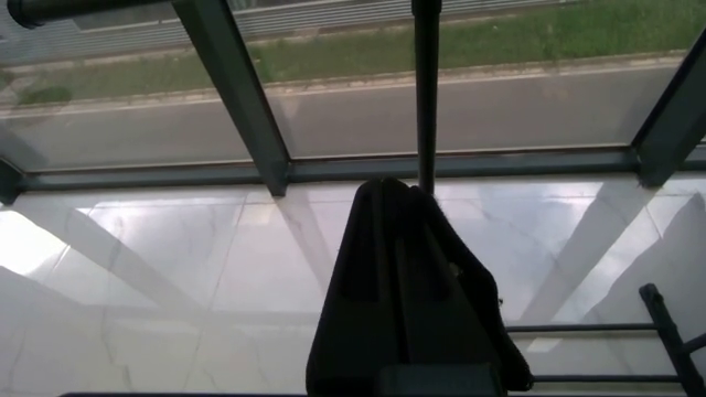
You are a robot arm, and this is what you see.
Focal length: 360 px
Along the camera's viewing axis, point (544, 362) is 97.1cm out.
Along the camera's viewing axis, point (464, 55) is 99.1cm out.
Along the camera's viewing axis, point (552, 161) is 124.3cm out.
